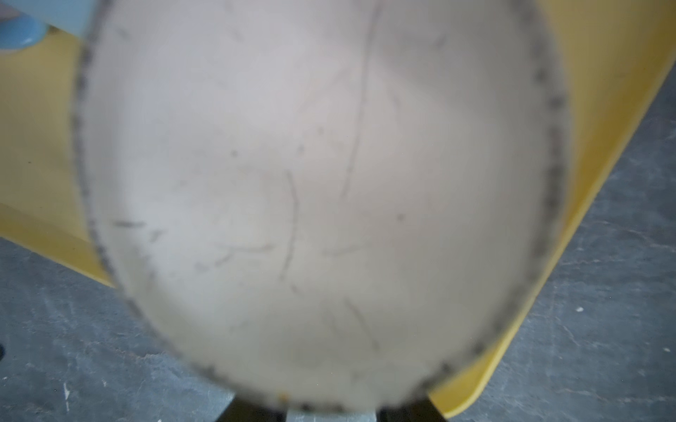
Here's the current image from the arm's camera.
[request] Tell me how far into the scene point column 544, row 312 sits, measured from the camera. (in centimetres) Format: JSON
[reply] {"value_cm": 12.6}
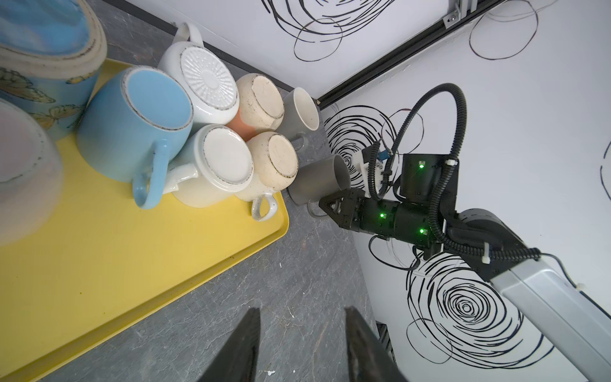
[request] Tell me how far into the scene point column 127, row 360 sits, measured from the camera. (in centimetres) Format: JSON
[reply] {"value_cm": 20.8}
